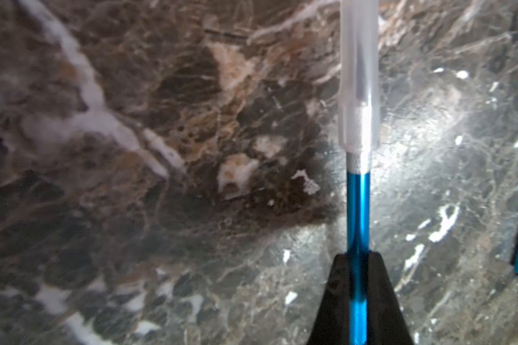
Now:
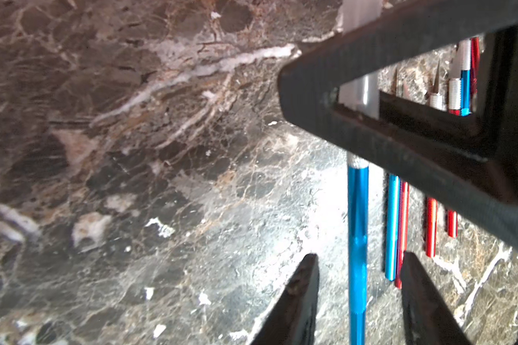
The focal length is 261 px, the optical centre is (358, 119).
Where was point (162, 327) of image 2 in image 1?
[293, 294]
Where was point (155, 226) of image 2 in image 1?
[301, 180]
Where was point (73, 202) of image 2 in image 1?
[222, 138]
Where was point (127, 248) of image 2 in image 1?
[270, 202]
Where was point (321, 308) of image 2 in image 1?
[445, 295]
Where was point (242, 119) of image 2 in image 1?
[408, 60]
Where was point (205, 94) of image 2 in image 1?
[375, 20]
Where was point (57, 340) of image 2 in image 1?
[193, 295]
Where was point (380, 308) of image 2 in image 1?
[499, 302]
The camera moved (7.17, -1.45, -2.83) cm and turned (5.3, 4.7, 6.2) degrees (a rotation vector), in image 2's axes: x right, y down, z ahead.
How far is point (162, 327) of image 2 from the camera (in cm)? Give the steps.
Match in image 1: (293, 294)
Lens distortion: small, but non-square pixels can throw off triangulation
Depth by eye ≈ 13.3 cm
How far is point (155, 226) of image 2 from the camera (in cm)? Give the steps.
Match in image 1: (301, 180)
Lens distortion: small, but non-square pixels can throw off triangulation
Depth by eye ≈ 12.8 cm
